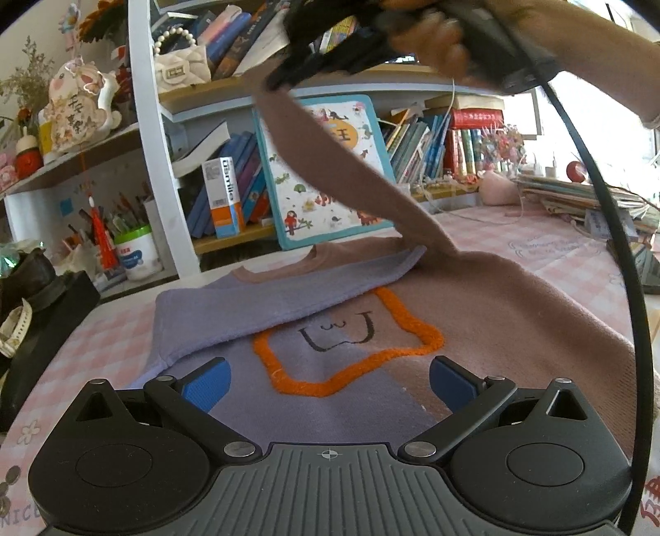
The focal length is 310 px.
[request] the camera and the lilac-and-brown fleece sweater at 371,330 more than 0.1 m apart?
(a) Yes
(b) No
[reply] a
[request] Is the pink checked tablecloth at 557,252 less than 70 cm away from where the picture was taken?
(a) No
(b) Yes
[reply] b
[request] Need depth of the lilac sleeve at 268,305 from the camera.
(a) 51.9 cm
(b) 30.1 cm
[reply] b
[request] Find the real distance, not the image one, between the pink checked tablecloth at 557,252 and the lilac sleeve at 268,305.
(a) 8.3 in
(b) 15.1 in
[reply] b
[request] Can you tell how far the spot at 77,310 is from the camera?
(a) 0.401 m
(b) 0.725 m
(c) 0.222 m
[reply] a
